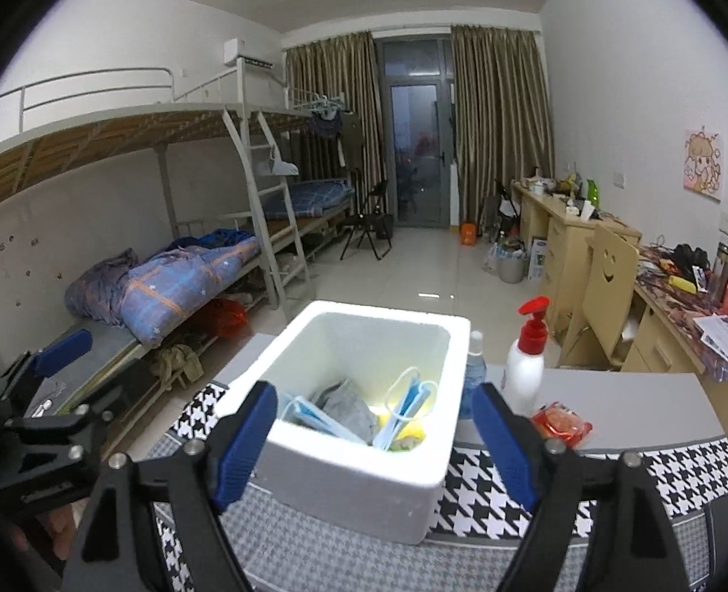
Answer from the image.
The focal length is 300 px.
In this image, the depth of the spot at pixel (590, 447) is roughly 265 mm.
As for the spot at pixel (278, 423) and the spot at pixel (191, 434), the farther away is the spot at pixel (191, 434).
Between the spot at pixel (584, 192) and the spot at pixel (594, 386), the nearer to the camera turns out to be the spot at pixel (594, 386).
From the lens, the spot at pixel (258, 433) is about 93 mm away.
Taking depth into account, the spot at pixel (191, 434) and the spot at pixel (590, 447) are 554 mm apart.
The camera is separated from the spot at pixel (179, 384) by 1466 mm.
